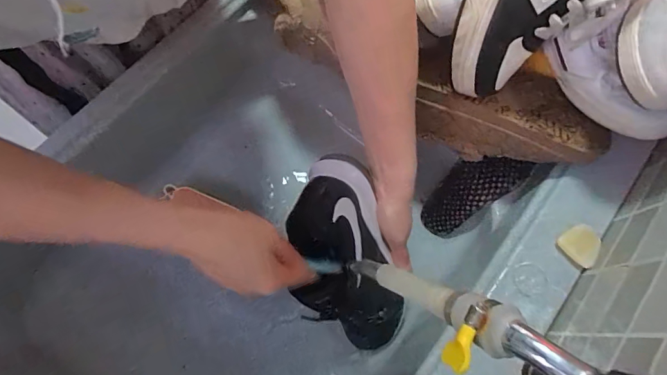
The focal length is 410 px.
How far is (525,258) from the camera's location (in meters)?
0.434

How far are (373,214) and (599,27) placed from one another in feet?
0.966

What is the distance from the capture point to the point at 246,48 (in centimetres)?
58.9

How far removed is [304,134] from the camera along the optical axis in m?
0.662

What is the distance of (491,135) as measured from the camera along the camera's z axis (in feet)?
1.564

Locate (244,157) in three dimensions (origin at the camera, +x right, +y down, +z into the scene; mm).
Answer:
(-140, -47, 642)

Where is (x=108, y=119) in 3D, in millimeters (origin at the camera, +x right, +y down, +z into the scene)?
(-279, -84, 506)

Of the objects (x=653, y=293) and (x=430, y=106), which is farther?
(x=430, y=106)

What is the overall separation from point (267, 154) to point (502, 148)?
351 mm

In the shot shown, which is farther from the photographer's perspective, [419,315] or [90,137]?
[419,315]

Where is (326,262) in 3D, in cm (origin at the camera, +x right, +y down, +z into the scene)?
(-0.8, 7.8, 42.7)

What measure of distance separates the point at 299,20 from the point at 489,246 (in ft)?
1.241

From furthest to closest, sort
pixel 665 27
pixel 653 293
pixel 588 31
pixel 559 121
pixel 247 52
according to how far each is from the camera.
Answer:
pixel 247 52 → pixel 559 121 → pixel 588 31 → pixel 665 27 → pixel 653 293

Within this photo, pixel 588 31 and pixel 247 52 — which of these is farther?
pixel 247 52

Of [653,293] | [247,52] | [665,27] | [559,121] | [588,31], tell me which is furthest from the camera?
[247,52]

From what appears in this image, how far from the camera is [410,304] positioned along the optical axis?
561mm

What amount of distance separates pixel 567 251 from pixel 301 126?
16.15 inches

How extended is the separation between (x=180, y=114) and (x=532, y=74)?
1.503ft

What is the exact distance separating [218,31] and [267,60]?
81mm

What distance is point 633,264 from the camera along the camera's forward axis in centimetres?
36.5

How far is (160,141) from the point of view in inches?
22.13

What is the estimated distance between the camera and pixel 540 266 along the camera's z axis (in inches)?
17.05

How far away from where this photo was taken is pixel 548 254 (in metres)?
0.439
